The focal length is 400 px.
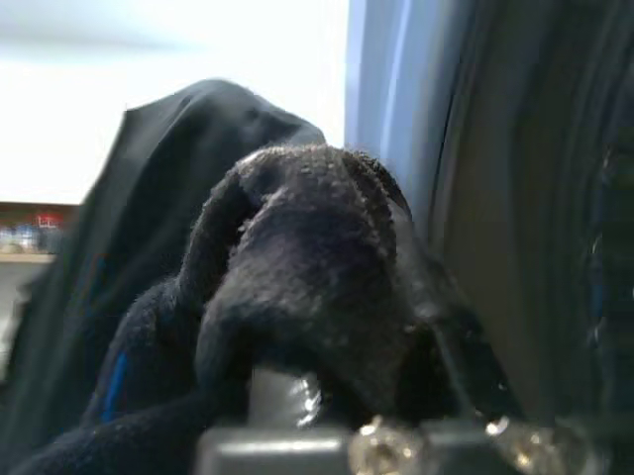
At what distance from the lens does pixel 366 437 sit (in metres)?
0.061

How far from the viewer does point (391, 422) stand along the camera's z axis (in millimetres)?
73

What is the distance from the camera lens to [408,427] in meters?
0.071

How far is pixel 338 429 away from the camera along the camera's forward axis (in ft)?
0.208

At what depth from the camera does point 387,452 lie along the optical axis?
0.058 m

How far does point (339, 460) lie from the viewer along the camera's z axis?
0.186ft

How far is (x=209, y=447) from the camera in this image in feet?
0.184

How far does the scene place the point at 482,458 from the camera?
0.058 meters

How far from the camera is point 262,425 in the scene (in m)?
0.069
